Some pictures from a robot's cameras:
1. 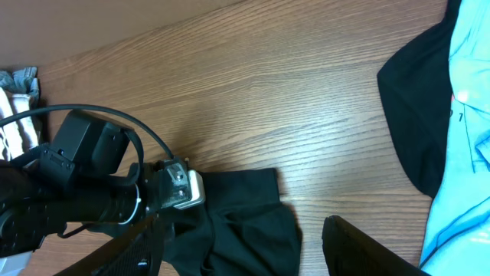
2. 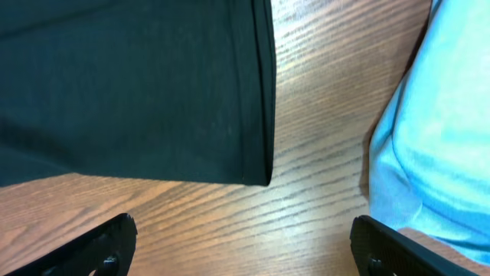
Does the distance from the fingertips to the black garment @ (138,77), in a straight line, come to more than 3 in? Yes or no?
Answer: Yes
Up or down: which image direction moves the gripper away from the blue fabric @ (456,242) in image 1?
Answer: Up
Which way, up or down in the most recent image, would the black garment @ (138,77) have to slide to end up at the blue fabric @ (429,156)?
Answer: Down
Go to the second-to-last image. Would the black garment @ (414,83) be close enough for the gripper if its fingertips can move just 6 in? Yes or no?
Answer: No
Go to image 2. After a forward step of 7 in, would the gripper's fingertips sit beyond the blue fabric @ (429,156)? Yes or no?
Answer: Yes
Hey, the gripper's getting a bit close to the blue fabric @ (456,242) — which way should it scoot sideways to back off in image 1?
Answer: Left
